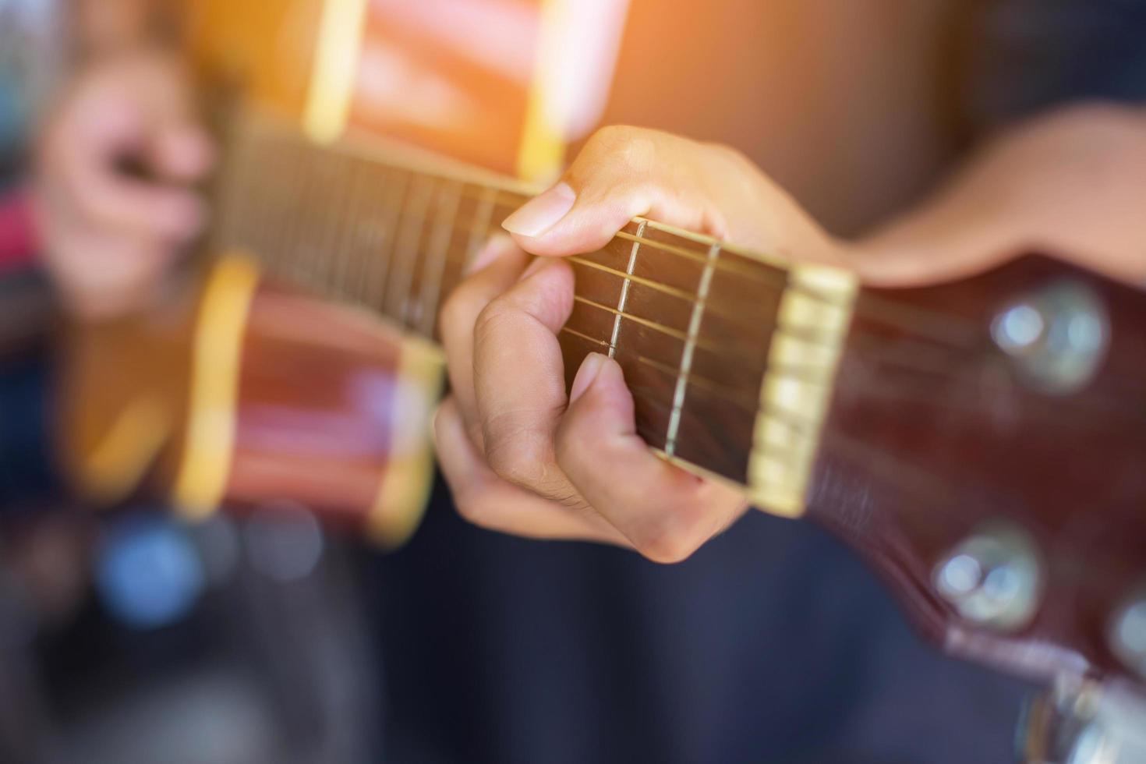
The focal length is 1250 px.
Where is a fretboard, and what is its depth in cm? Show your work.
Location: (628, 300)
Opposite edges: (229, 168), (825, 397)
Span in the image = sqrt((825 - 229)^2 + (397 - 168)^2) = 638 px
Physical span: about 15.4 cm
Distance from the camera = focal length * physical span / span in the image = 1250 * 15.4 / 638 = 30.2 cm
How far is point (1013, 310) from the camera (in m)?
0.241
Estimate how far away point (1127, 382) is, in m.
0.232
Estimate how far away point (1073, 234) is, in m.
0.423
